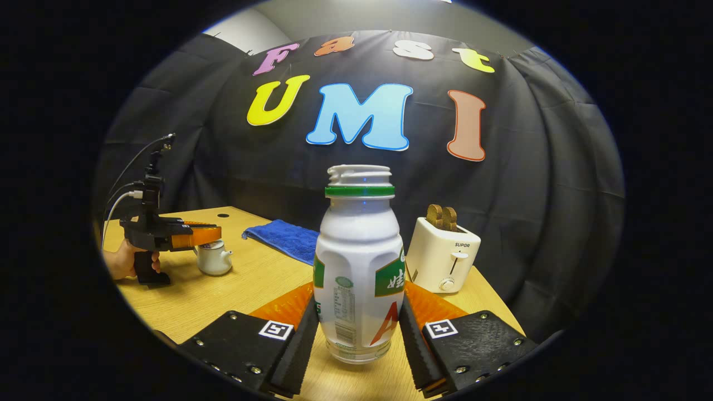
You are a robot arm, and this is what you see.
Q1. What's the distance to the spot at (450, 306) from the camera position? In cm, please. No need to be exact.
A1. 8 centimeters

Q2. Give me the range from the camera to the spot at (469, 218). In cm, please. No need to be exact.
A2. 52 centimeters

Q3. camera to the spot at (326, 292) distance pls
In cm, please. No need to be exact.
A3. 9 centimeters

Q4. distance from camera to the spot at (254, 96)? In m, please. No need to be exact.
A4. 0.61 meters

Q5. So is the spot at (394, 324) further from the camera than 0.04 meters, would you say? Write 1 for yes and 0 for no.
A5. 1

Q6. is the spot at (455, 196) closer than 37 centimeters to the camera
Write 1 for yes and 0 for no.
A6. 0

